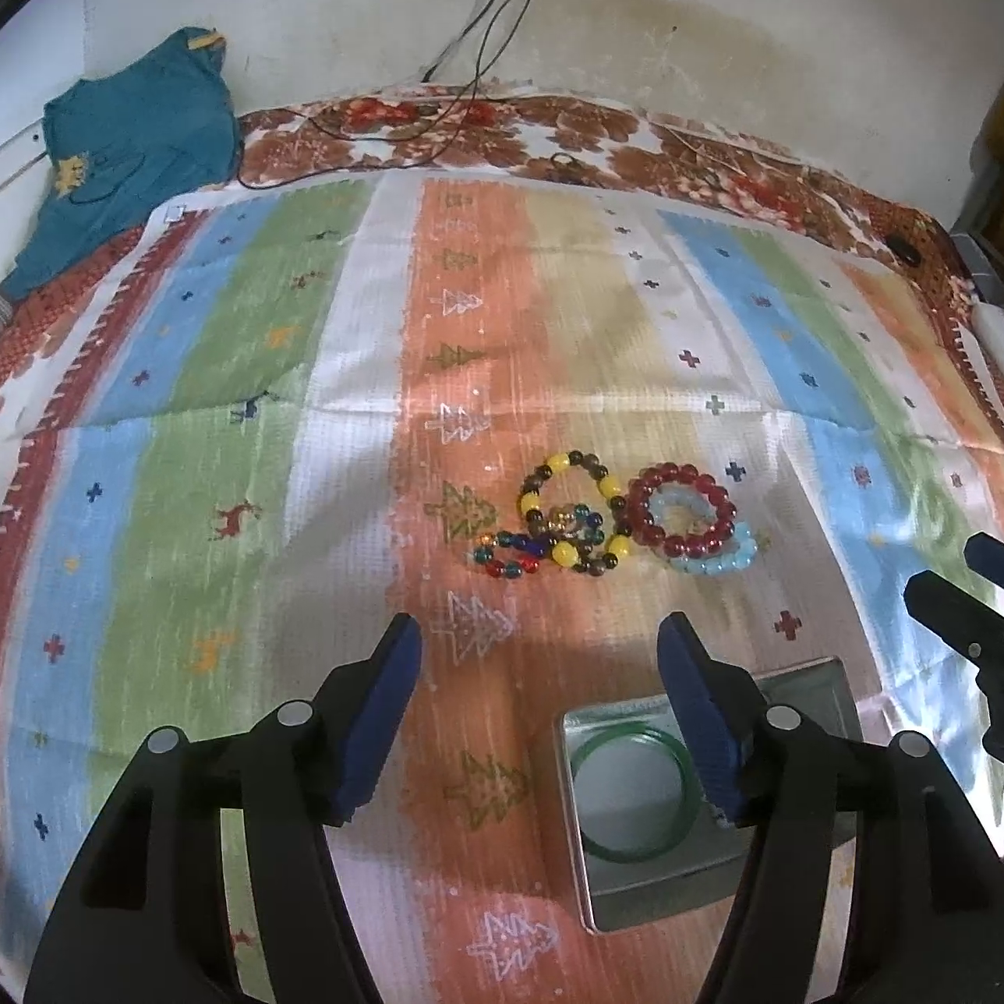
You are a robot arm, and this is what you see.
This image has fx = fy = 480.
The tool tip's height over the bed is ten centimetres.
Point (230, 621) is zero centimetres above the bed.
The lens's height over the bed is twenty-three centimetres.
